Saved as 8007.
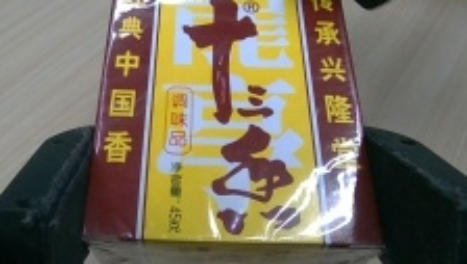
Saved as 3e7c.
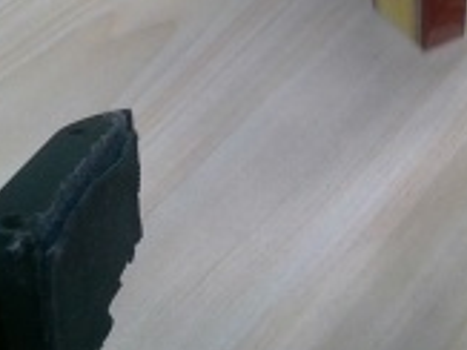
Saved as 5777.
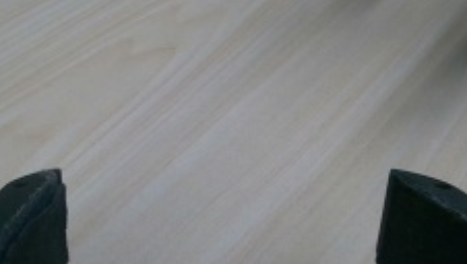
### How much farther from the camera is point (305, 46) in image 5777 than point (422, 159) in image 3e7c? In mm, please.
67 millimetres

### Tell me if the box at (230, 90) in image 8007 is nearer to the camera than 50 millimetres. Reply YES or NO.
NO

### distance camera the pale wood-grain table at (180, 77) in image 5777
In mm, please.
roughly 221 millimetres

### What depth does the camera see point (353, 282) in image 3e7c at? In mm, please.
roughly 161 millimetres

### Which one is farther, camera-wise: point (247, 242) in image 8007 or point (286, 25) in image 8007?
point (286, 25) in image 8007

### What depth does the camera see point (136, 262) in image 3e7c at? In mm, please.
roughly 173 millimetres

